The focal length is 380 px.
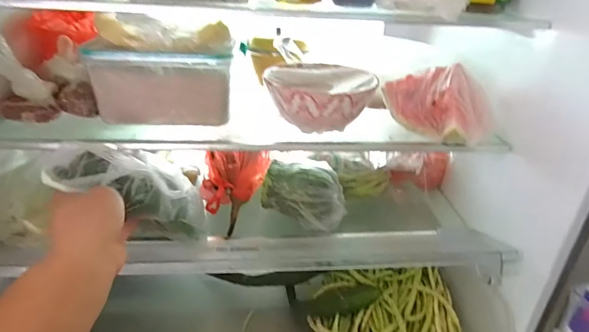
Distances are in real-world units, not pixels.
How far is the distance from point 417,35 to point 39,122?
2.361ft

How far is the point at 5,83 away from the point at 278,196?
41.0 cm

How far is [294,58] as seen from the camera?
2.019 feet

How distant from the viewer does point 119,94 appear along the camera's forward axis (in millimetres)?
513

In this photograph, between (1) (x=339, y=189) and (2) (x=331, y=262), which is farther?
(1) (x=339, y=189)

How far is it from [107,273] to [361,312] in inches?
16.33

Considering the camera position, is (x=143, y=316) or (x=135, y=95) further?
(x=143, y=316)

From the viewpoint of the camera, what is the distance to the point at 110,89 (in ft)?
1.668

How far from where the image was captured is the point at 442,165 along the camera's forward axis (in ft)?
2.438

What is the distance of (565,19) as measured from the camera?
17.76 inches

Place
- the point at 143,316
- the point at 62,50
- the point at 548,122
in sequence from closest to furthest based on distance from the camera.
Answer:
the point at 548,122, the point at 62,50, the point at 143,316

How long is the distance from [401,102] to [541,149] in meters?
0.209

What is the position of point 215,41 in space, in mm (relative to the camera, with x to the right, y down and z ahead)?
(-107, -169, 517)

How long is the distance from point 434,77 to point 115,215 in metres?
0.439

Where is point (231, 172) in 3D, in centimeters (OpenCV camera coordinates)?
(-10.2, 1.0, 62.2)

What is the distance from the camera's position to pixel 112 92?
51.1cm

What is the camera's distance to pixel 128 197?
501 millimetres

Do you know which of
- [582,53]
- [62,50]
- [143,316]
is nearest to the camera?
[582,53]

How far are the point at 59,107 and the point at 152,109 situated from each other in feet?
0.485

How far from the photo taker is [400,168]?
2.350ft

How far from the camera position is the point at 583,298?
0.317 m

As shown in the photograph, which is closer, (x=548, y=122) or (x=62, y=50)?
(x=548, y=122)

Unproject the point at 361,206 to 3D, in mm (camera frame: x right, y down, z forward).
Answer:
(163, 98, 916)
